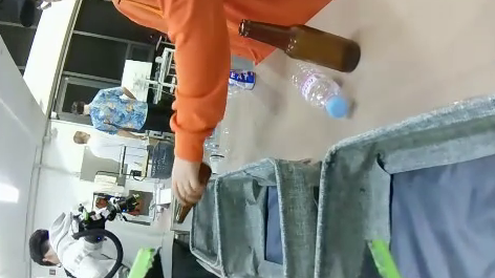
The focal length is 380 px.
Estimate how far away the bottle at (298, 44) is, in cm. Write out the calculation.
Actual size: about 5.1 cm
Edges: (295, 57), (304, 25)
Size in the image = sqrt((304 - 295)^2 + (57 - 25)^2) = 33 px
Distance = focal length * actual size / size in the image = 380 * 5.1 / 33 = 58.7 cm
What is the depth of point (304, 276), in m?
0.524
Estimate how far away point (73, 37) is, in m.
5.598
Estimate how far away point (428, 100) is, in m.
0.426
